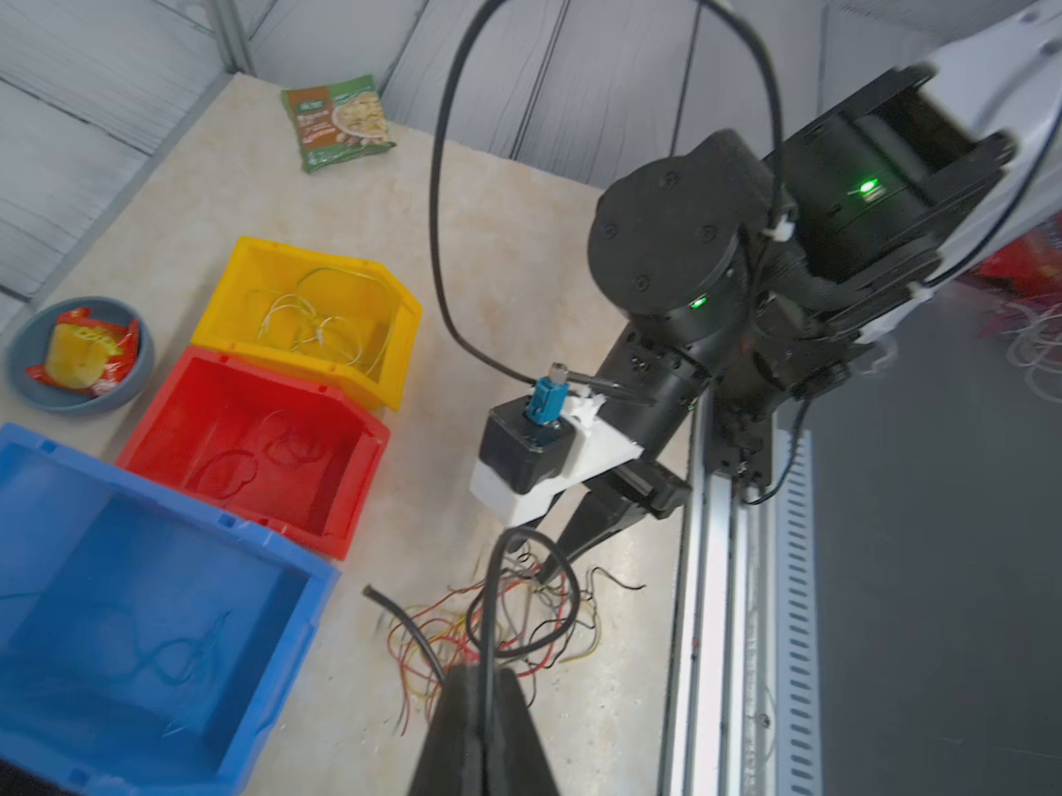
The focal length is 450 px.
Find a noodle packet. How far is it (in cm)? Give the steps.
Position in the image: (338, 115)
Endpoints: (296, 131), (381, 107)
Apparent size = √((381 − 296)² + (131 − 107)²) = 88 px
Actual size ≈ 11.9 cm
Depth = focal length × actual size / apparent size = 450 × 11.9 / 88 = 60.9 cm
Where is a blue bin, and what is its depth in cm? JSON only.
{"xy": [89, 621], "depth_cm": 35.7}
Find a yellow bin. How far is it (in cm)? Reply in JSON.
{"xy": [316, 315], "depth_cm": 48.2}
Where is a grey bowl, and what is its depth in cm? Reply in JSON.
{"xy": [27, 351], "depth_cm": 40.6}
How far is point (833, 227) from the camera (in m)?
0.20
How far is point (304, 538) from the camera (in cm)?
34.1
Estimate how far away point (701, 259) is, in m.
0.16
